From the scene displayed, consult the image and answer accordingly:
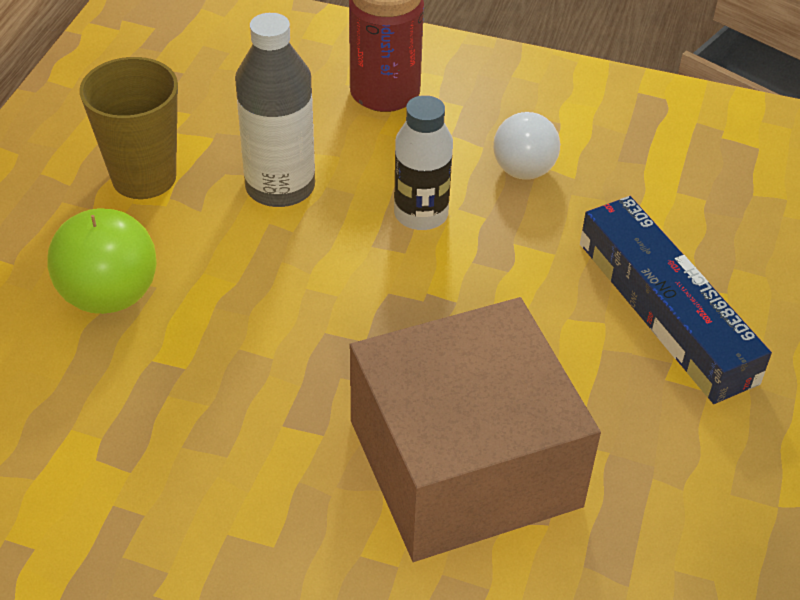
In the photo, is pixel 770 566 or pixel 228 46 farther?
pixel 228 46

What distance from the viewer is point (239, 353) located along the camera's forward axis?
0.979 metres

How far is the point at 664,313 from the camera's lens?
3.199ft

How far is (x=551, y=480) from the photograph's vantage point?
0.849 metres

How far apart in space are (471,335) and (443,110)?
0.212 meters

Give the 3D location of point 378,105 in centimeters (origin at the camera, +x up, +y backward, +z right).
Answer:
(17.4, -116.0, -1.9)

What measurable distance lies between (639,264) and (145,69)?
43.1cm

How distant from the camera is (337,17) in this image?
1.268 meters

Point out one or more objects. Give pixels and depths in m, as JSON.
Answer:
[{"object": "box", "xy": [674, 300], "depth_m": 0.972}, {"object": "cup", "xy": [138, 137], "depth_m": 1.030}]

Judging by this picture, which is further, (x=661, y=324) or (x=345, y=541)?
(x=661, y=324)

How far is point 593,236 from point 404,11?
0.251 m

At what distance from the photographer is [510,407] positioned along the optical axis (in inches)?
33.01

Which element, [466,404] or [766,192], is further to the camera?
[766,192]

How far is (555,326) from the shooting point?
1.004 metres

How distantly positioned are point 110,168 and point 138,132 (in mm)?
60

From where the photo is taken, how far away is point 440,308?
1.014 m

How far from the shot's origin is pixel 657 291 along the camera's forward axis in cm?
97.7

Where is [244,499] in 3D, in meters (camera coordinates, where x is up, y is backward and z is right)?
(-0.137, -0.892, -0.107)
